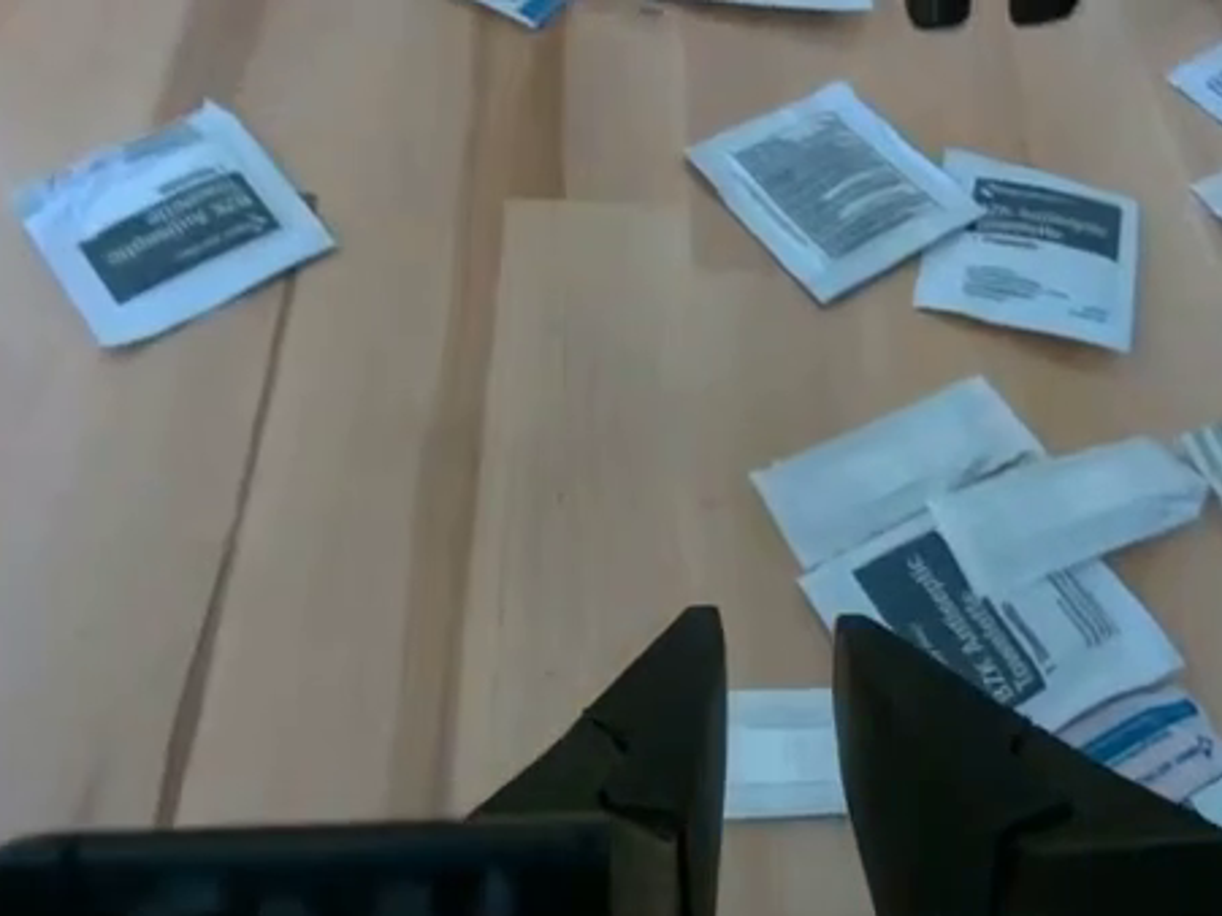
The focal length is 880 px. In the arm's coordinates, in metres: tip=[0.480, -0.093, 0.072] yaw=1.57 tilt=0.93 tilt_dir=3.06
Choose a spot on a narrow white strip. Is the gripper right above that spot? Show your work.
Narrow white strip: pixel (770, 754)
Going straight down, the gripper lands at: (741, 762)
Gap right in the picture ≈ 0.006 m
Gap up in the picture ≈ 0.001 m
Picture right, in the arm's axes = (cos(yaw), sin(yaw)) = (cos(1.57), sin(1.57)) = (0.001, 1.000)
Picture up, in the arm's axes = (-sin(yaw), cos(yaw)) = (-1.000, 0.001)
Move = gap right × picture right + gap up × picture up = 0.006 × (0.001, 1.000) + 0.001 × (-1.000, 0.001) = (-0.001, 0.006) m
New position = tip + move = (0.480, -0.093) + (-0.001, 0.006) = (0.479, -0.087) m
Length of the move = √((-0.001)² + 0.006²) = 0.006 m
Lined up (within 0.02 m)? 0.006 < 0.02, so yes
